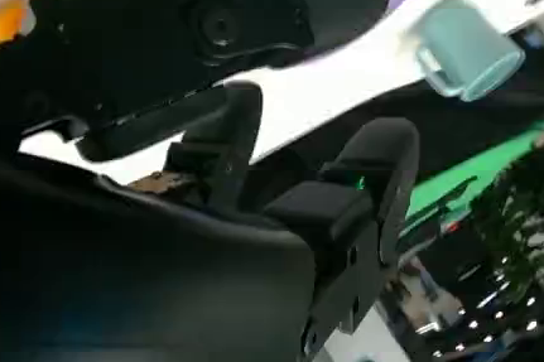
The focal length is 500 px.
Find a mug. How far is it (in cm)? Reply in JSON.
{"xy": [466, 59], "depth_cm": 51.6}
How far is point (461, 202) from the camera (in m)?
1.464
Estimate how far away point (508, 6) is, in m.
0.676
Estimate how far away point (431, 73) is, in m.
0.530
